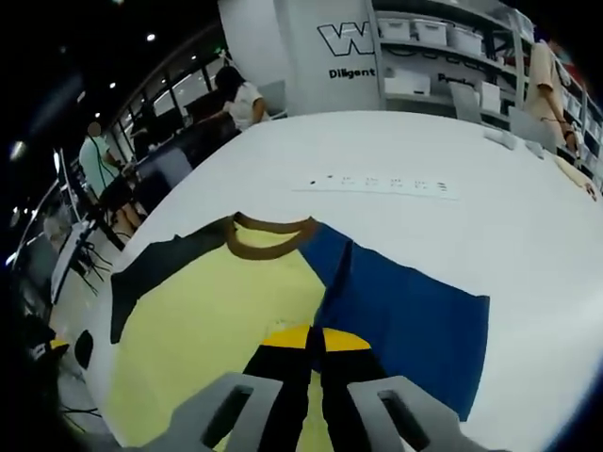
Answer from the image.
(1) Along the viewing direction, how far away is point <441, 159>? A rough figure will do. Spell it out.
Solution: fourteen inches
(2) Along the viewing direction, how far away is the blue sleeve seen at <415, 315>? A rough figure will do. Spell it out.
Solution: six inches
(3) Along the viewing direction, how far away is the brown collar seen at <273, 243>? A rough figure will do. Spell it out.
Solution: ten inches
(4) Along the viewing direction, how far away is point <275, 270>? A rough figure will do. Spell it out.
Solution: nine inches
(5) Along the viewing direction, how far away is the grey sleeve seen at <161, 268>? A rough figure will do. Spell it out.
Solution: eleven inches
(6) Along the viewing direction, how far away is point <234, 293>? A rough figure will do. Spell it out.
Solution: eight inches
